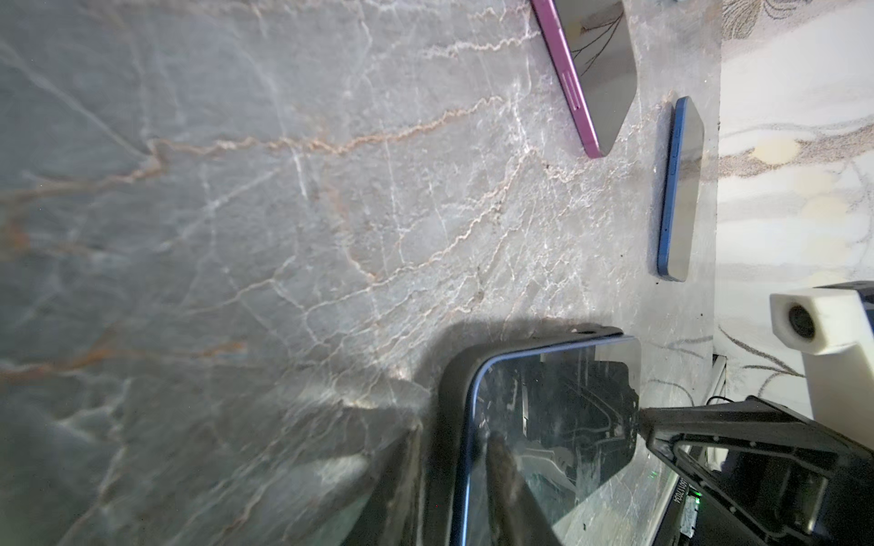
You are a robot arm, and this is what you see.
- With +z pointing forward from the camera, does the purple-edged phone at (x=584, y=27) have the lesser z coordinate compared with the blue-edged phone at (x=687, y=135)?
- yes
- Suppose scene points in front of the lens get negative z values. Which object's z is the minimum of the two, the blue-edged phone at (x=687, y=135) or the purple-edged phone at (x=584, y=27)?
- the blue-edged phone
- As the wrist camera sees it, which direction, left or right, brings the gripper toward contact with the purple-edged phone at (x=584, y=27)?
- right
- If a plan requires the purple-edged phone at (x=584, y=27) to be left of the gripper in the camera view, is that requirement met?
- no
